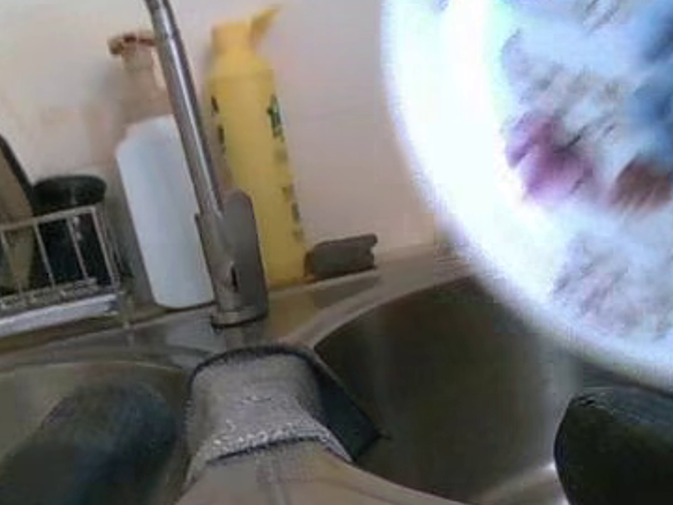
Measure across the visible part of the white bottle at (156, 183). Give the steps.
True size ≈ 19.0 cm
Endpoints: (120, 38), (187, 305)
Size in the image = √((187 - 120)² + (305 - 38)²) = 275 px
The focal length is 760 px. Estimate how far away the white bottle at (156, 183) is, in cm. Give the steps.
Distance from the camera = focal length × true size / size in the image = 760 × 19.0 / 275 = 52.5 cm
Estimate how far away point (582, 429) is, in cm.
9.7
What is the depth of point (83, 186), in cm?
55.2
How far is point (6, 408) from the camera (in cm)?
50.9
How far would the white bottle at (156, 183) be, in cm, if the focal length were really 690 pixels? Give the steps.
Distance from the camera = focal length × true size / size in the image = 690 × 19.0 / 275 = 47.7 cm
